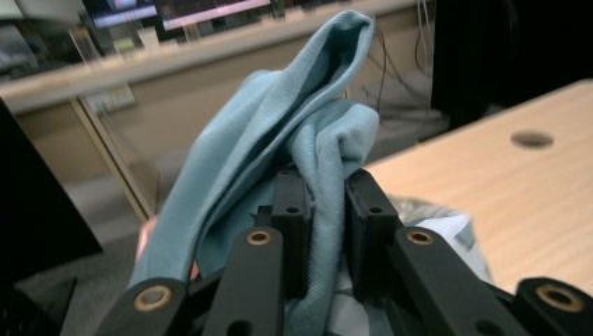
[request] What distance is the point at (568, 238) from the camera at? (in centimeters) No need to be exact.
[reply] ~28 cm
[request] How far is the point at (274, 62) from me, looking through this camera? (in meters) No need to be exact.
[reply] ~1.46 m
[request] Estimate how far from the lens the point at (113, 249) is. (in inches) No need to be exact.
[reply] ~55 in
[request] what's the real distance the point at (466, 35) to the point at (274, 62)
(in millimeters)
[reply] ~840 mm
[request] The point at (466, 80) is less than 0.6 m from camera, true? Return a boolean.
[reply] false
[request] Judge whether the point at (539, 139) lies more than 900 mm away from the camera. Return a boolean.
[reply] false
